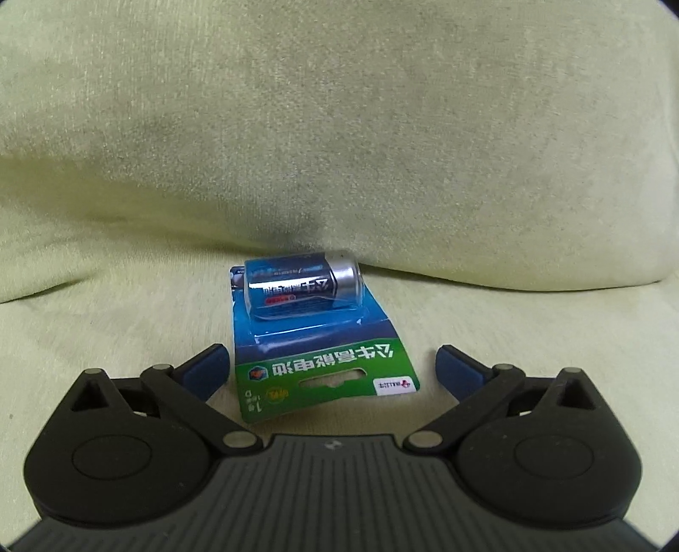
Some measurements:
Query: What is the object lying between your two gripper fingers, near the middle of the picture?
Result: A packaged battery
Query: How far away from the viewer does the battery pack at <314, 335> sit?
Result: 0.135 m
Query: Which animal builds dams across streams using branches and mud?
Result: Beavers build dams across streams using branches and mud.
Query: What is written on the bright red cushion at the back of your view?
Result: The cushion at the back isn't red; it's a pale yellowish-green, and no writing is visible on it.
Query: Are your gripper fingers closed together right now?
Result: No, they're apart.
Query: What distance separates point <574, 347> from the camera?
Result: 0.148 m
